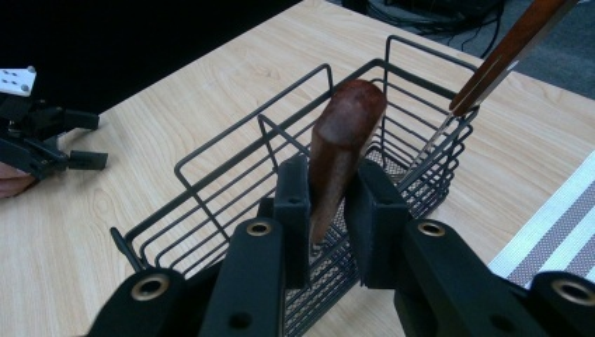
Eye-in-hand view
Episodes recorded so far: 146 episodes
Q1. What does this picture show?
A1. It shows a black gripper grasping a wooden handle at a black wire basket on a light wooden table.

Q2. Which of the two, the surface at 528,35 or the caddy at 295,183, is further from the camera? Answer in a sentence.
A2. That's the surface at 528,35.

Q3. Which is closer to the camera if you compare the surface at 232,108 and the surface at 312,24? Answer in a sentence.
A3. That's the surface at 232,108.

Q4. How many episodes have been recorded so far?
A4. 146 episodes

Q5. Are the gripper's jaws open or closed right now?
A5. Closed around a wooden handle

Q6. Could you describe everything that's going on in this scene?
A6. A black gripper is holding a brown wooden handle over a black wire basket on a light wood table. Another utensil with a wooden handle leans in the far end of the basket, and a striped grey and white mat lies to the right. Part of another black mechanical device is visible at the left edge, and cables lie on the floor in the background.

